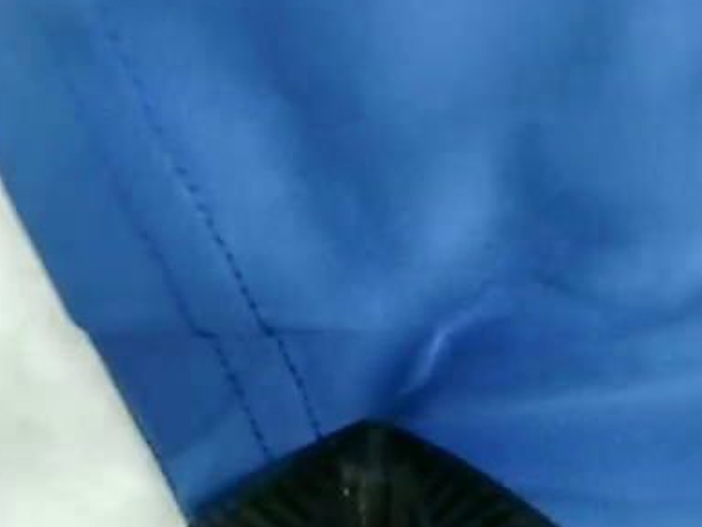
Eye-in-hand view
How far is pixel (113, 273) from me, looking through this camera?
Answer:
~11.1 centimetres
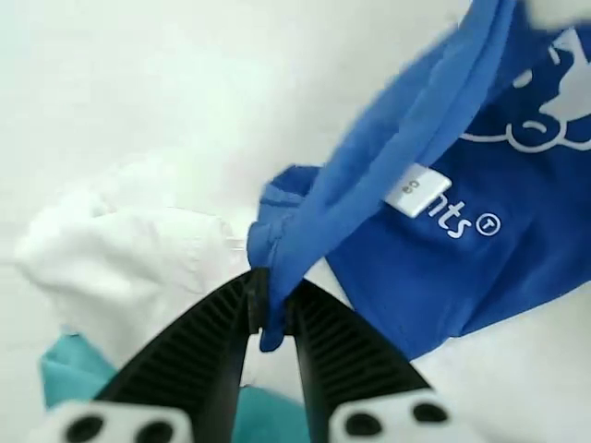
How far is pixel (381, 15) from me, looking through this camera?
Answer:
~25.9 centimetres
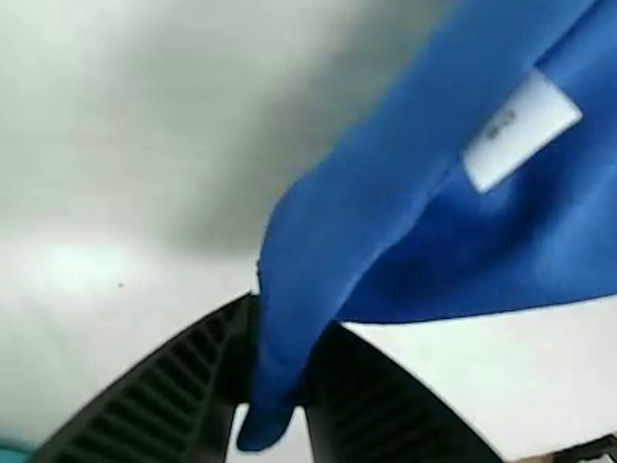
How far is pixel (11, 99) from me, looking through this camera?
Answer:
~11.9 centimetres
